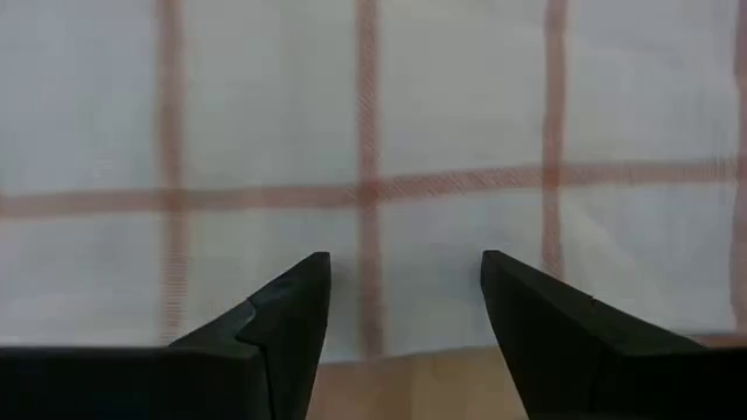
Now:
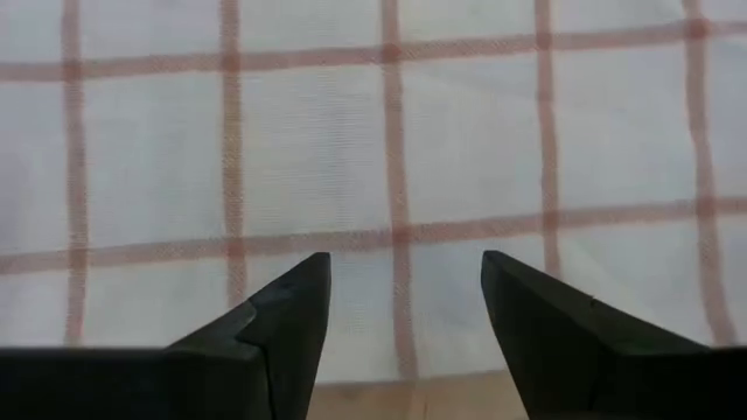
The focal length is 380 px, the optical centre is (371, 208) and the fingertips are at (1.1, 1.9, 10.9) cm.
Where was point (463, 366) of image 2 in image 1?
[441, 343]
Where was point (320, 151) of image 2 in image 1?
[277, 90]
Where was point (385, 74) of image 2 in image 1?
out of view
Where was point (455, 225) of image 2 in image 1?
[436, 179]
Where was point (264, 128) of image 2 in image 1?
[209, 59]
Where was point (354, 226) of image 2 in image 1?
[314, 179]
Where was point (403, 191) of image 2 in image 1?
[374, 140]
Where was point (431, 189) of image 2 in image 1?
[407, 136]
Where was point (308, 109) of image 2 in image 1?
[263, 36]
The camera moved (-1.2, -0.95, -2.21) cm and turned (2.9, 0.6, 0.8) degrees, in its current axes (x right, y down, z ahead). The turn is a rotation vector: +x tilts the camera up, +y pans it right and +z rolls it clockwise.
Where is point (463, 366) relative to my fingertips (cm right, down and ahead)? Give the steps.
Match in image 1: (441, 343)
Lens distortion: small
Corrected for the turn = (441, 343) rotated by (-2.9, -0.6, -0.8) degrees = (440, 364)
Parallax in x = 440 - 463 = -23 px
Pixels from centre = 440 - 371 = 69 px
Depth = (focal length * move right - pixels from centre * move ahead) / parallax = (380 * (-1.2) - 69 * (-2.21)) / (-23) = (-456 - (-152.49)) / (-23) = -303.51 / (-23) = 13.2 cm
Right of the camera = (x - centre x) * depth / focal length = (463 - 371) * 13.2 / 380 = 3.2 cm
Down from the camera = (y - centre y) * depth / focal length = (366 - 208) * 13.2 / 380 = 5.5 cm
From the fingertips = (right, down, depth) - fingertips = (3.2, 5.5, 13.2) - (1.1, 1.9, 10.9) = (2.1, 3.6, 2.3) cm
Is that point where the fingertips would close? no
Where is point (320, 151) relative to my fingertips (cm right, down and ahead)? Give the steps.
Match in image 1: (277, 90)
Lens distortion: small
Corrected for the turn = (277, 90) rotated by (-2.9, -0.6, -0.8) degrees = (273, 112)
Parallax in x = 273 - 320 = -47 px
Pixels from centre = 273 - 371 = -98 px
Depth = (focal length * move right - pixels from centre * move ahead) / parallax = (380 * (-1.2) - (-98) * (-2.21)) / (-47) = (-456 - 216.58) / (-47) = -672.58 / (-47) = 14.3 cm
Right of the camera = (x - centre x) * depth / focal length = (320 - 371) * 14.3 / 380 = -1.9 cm
Down from the camera = (y - centre y) * depth / focal length = (151 - 208) * 14.3 / 380 = -2.1 cm
From the fingertips = (right, down, depth) - fingertips = (-1.9, -2.1, 14.3) - (1.1, 1.9, 10.9) = (-3.0, -4.0, 3.4) cm
Is that point where the fingertips would close? no
